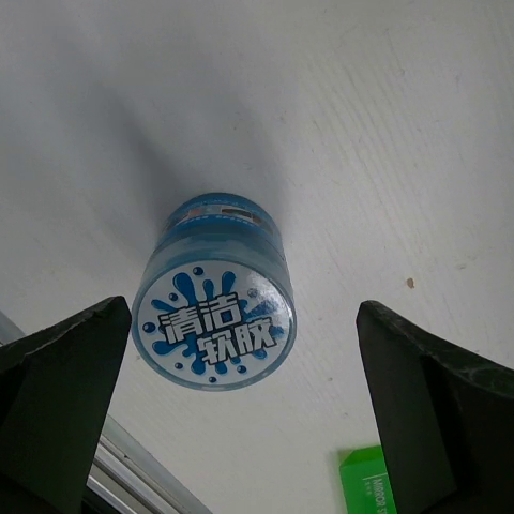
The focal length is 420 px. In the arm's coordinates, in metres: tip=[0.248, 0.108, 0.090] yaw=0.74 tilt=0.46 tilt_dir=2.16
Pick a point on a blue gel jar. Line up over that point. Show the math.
Blue gel jar: at (214, 327)
Where the gripper would land: (240, 297)
Gap right in the image ≈ -0.010 m
Gap up in the image ≈ -0.012 m
Image right, in the arm's axes = (cos(yaw), sin(yaw)) = (cos(0.74), sin(0.74)) = (0.738, 0.674)
Image up, in the arm's axes = (-sin(yaw), cos(yaw)) = (-0.674, 0.738)
Move = gap right · image right + gap up · image up = -0.010 · (0.738, 0.674) + (-0.012) · (-0.674, 0.738) = (0.001, -0.016) m
Target = tip + move = (0.248, 0.108) + (0.001, -0.016) = (0.249, 0.092) m
Distance to move = √(0.001² + (-0.016)²) = 0.016 m
Lined up to begin with (within 0.02 m)? 0.016 < 0.02, so yes
